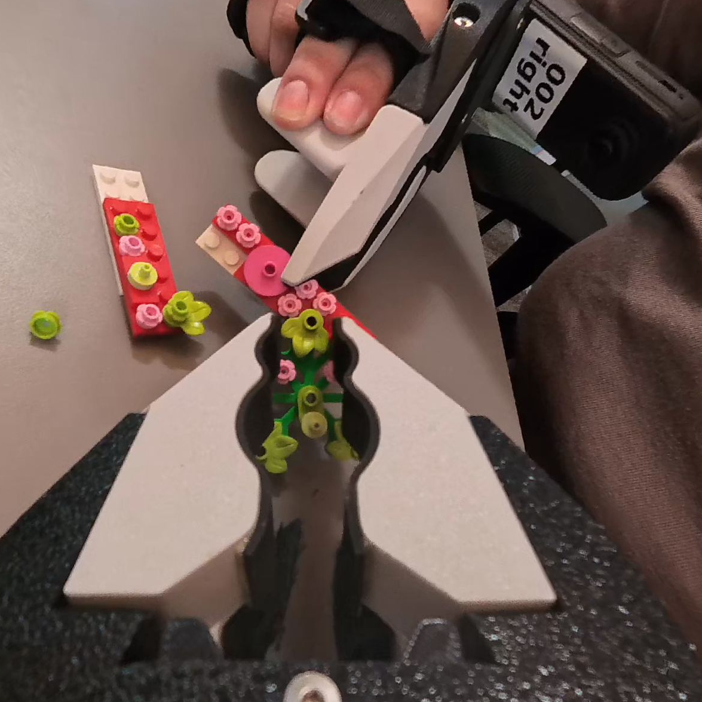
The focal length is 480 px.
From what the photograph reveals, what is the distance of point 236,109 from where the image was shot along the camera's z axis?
221 mm

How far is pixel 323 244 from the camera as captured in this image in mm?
149

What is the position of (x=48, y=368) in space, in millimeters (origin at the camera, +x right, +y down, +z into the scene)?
(-82, 5, 122)

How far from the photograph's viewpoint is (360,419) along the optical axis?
0.100m

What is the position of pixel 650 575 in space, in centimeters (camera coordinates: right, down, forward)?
(12.5, 9.6, 21.4)

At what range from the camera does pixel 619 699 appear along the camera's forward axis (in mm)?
55

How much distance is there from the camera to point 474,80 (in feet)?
0.639

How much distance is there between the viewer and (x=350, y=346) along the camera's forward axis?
0.119 m

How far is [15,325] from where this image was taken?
0.121 m

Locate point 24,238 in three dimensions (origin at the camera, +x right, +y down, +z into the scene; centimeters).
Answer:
(-9.6, -3.3, 13.3)

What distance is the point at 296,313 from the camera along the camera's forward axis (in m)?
0.150

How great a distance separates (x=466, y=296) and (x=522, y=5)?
0.129 metres

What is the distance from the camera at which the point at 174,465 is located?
8.0 centimetres

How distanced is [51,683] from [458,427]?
7.3cm
